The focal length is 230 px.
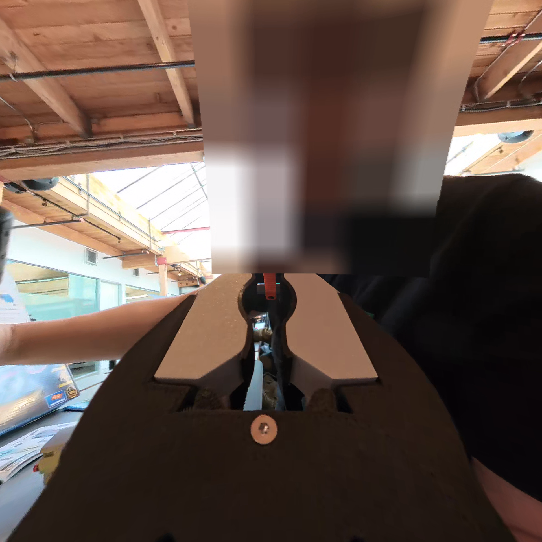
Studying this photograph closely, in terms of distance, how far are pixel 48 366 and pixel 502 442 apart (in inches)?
32.83

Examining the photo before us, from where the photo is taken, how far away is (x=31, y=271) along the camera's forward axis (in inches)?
174.90

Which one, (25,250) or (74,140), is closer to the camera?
(74,140)

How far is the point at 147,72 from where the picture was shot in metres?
2.374

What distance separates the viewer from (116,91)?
2511 mm

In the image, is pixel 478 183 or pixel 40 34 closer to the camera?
pixel 478 183

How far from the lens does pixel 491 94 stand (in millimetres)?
2910

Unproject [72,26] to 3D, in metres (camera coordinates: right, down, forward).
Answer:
(-1.690, -2.087, 1.940)

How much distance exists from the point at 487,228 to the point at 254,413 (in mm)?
264

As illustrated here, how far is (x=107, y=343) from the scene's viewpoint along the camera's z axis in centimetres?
31.7

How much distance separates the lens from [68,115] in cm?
243.4

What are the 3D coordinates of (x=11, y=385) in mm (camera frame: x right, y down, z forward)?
(-534, 235, 467)

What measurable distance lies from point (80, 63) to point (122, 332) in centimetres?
329.0

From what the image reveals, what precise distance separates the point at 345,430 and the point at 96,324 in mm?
378

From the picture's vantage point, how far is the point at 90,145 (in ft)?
8.764

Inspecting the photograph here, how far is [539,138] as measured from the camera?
364.9cm

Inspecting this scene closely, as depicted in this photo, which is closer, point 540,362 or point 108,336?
point 540,362
